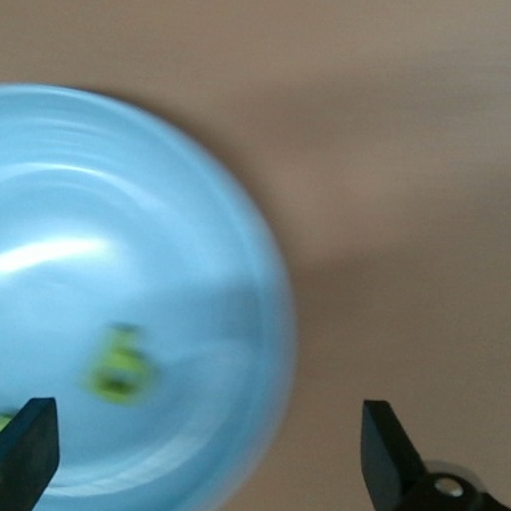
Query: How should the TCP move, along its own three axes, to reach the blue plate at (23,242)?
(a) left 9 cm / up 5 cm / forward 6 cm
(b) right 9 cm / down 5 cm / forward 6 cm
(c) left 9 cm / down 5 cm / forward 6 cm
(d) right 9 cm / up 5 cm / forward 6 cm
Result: (a) left 9 cm / up 5 cm / forward 6 cm
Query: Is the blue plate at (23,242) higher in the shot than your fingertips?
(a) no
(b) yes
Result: (b) yes
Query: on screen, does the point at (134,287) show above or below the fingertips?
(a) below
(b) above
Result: (b) above
